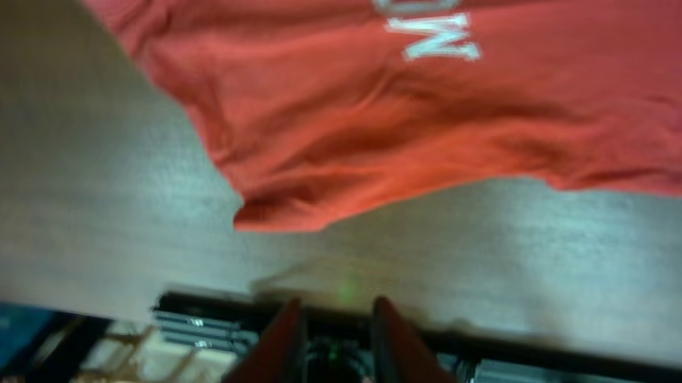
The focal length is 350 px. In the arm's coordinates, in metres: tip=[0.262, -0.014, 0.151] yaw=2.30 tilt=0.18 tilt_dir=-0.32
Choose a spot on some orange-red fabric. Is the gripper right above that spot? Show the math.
Orange-red fabric: at (346, 126)
Going straight down, the gripper lands at: (379, 122)
Offset right in the picture ~ -0.021 m
Offset up in the picture ~ -0.004 m
Picture right, in the arm's axes = (cos(yaw), sin(yaw)) = (cos(2.30), sin(2.30)) = (-0.666, 0.746)
Picture up, in the arm's axes = (-sin(yaw), cos(yaw)) = (-0.746, -0.666)
Move = offset right * picture right + offset up * picture up = -0.021 * (-0.666, 0.746) + (-0.004) * (-0.746, -0.666) = (0.017, -0.013) m
Goal = tip + move = (0.262, -0.014) + (0.017, -0.013) = (0.279, -0.027) m
Distance to move = sqrt(0.017**2 + (-0.013)**2) = 0.021 m
Lined up (within 0.02 m)? 0.021 >= 0.02, so no
